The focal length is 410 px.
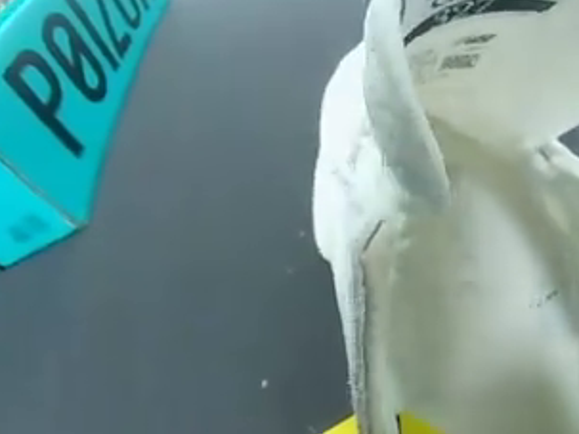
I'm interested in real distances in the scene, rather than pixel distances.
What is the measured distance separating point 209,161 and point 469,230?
185mm

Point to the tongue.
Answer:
(537,2)

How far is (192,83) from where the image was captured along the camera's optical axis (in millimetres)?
350

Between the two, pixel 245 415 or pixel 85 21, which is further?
pixel 85 21

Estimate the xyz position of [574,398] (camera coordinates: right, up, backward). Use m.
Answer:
(0.113, -0.073, -0.121)

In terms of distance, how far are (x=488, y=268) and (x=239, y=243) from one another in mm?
137

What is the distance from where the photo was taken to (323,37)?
1.059 feet

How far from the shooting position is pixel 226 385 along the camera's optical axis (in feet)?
0.625

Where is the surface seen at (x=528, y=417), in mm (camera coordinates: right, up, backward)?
(92, -80, -125)

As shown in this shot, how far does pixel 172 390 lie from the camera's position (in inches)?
7.85

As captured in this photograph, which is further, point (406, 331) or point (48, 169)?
point (48, 169)

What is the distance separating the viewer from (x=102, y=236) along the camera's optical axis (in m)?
0.285

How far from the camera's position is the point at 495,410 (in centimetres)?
13.2

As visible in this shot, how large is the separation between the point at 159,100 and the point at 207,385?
0.264m

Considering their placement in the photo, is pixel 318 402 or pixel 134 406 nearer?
pixel 318 402

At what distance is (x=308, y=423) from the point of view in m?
0.167

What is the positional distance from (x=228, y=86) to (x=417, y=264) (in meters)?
0.234

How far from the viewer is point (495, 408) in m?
0.132
